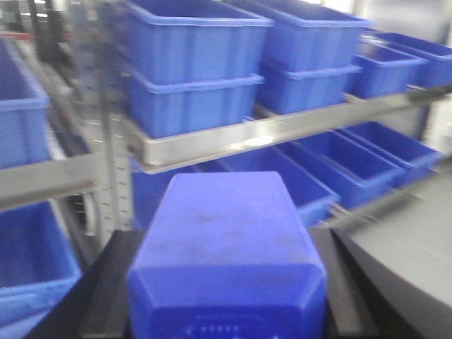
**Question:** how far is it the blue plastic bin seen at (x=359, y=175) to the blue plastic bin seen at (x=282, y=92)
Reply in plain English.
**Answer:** It's about 154.8 cm.

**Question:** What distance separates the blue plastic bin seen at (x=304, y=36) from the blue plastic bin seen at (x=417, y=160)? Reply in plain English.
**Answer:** roughly 237.2 cm

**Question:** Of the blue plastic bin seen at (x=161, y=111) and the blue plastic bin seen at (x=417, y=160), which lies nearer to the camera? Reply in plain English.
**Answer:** the blue plastic bin seen at (x=161, y=111)

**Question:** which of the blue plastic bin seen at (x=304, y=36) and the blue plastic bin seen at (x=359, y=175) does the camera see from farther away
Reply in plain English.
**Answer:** The blue plastic bin seen at (x=359, y=175) lies farther out.

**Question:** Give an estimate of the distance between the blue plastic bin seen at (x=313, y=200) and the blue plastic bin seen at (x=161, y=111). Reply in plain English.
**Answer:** That's roughly 116.9 cm.

